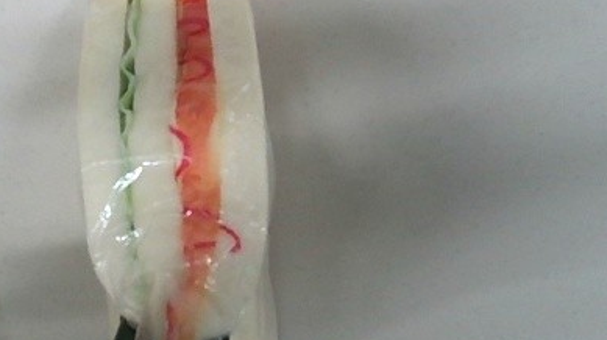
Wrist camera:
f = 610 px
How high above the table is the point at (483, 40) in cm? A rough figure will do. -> 0 cm
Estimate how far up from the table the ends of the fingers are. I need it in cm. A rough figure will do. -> 6 cm
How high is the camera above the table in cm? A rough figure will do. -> 20 cm
